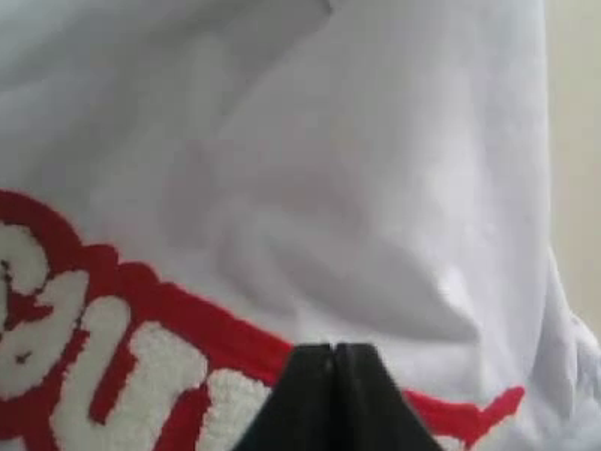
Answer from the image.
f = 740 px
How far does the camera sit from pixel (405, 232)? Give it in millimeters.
approximately 259 millimeters
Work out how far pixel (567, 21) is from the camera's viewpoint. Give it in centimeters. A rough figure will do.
approximately 29 centimeters
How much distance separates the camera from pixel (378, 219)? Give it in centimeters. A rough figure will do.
approximately 26 centimeters
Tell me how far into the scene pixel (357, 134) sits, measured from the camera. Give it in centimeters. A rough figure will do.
approximately 26 centimeters
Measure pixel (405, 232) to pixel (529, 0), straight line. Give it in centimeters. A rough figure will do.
approximately 10 centimeters
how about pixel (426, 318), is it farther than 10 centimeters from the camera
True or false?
true
